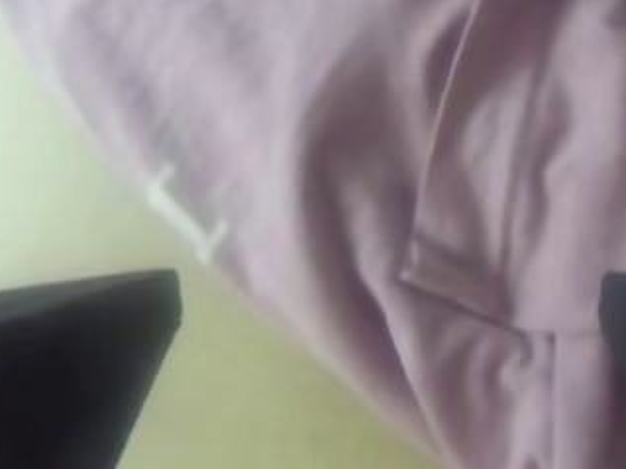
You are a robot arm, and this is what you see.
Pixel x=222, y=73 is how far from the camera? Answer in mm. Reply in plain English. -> In this image, the depth of pixel x=222, y=73 is roughly 208 mm.
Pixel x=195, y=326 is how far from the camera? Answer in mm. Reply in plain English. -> In this image, the depth of pixel x=195, y=326 is roughly 202 mm.
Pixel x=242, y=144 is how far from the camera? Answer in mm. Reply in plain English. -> In this image, the depth of pixel x=242, y=144 is roughly 202 mm.
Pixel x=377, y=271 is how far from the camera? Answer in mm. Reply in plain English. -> In this image, the depth of pixel x=377, y=271 is roughly 174 mm.
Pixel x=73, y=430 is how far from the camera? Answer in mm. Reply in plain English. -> In this image, the depth of pixel x=73, y=430 is roughly 82 mm.
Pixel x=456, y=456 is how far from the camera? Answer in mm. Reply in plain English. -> In this image, the depth of pixel x=456, y=456 is roughly 165 mm.
